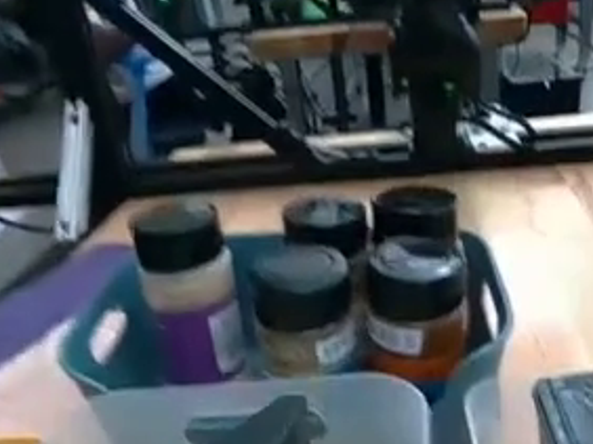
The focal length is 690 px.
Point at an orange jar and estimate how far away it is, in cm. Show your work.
Location: (417, 268)
Edge pixels: (369, 310), (465, 310)
Size in the image = 465 - 369 = 96 px
Physical size ≈ 4.3 cm
Depth = focal length * physical size / size in the image = 690 * 4.3 / 96 = 30.9 cm
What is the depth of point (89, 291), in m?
0.529
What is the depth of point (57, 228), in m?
0.686
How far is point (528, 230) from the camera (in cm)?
57.6
